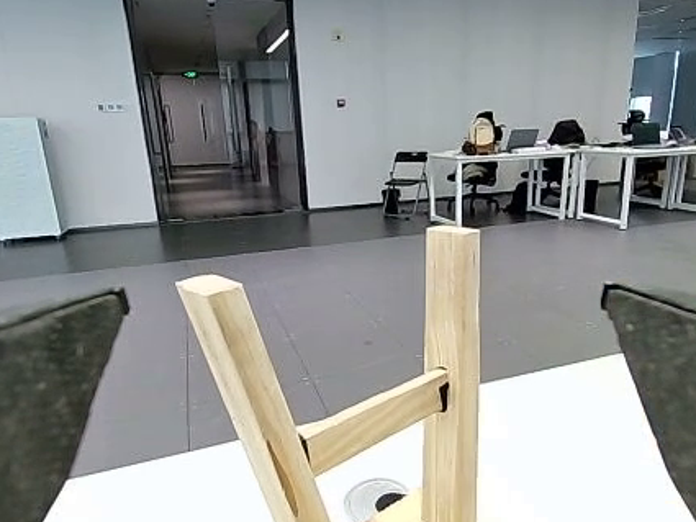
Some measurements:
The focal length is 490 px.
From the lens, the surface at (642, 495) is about 37.4cm away.
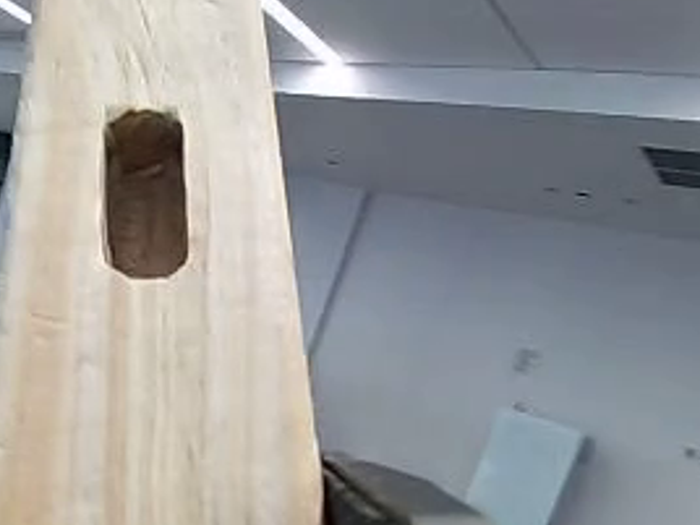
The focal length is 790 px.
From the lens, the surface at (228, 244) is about 10.0cm away.
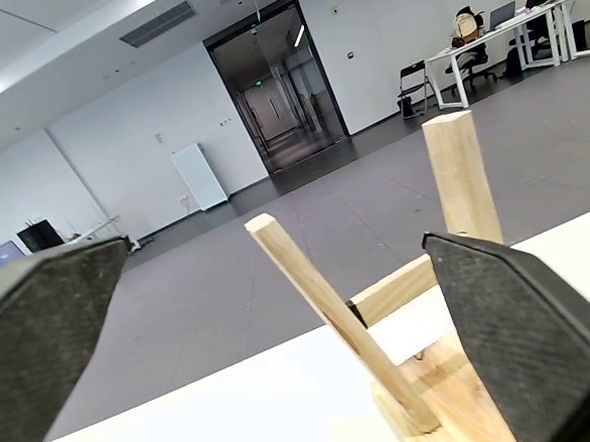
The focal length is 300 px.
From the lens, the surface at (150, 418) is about 38.5cm away.
